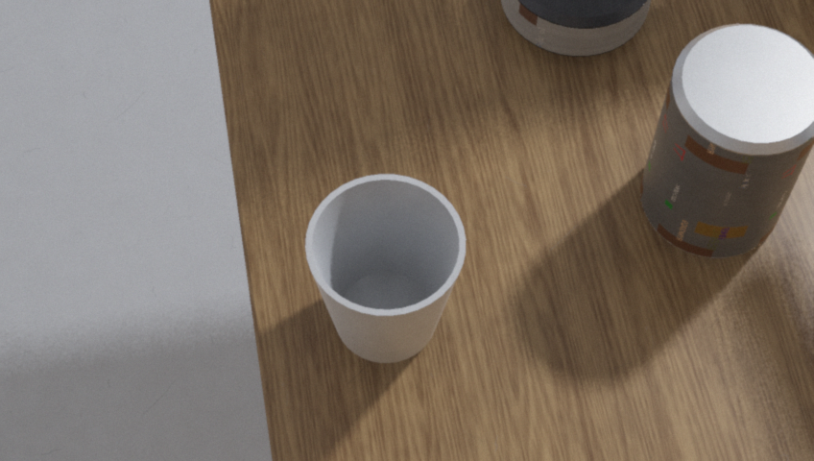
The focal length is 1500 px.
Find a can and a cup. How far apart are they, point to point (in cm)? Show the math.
Can: pixel (730, 140), depth ≈ 68.7 cm
Cup: pixel (385, 262), depth ≈ 76.3 cm
Difference in the image plane ≈ 16.9 cm
Depth difference = 76.3 − 68.7 = 7.6 cm
Distance = √(difference in the image plane² + depth difference²) = √(16.9² + 7.6²) = 18.5 cm
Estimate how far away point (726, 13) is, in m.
0.856
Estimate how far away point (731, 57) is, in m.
0.708
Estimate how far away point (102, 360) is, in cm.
149.8
